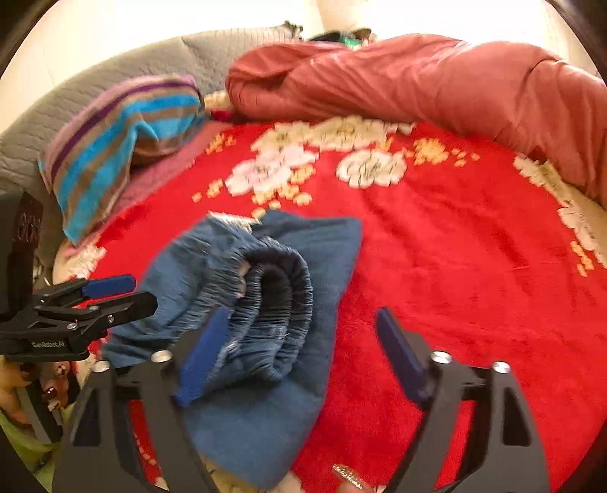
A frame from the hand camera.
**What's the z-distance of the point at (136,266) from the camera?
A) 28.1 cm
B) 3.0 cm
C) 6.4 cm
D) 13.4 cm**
A

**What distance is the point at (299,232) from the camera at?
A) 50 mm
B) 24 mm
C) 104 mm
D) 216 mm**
D

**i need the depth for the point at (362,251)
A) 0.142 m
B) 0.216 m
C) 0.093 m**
B

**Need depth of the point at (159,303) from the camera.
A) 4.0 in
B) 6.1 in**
B

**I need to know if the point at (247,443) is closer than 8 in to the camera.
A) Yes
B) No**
A

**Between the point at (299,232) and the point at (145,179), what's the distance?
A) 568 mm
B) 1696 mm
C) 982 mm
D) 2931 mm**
A

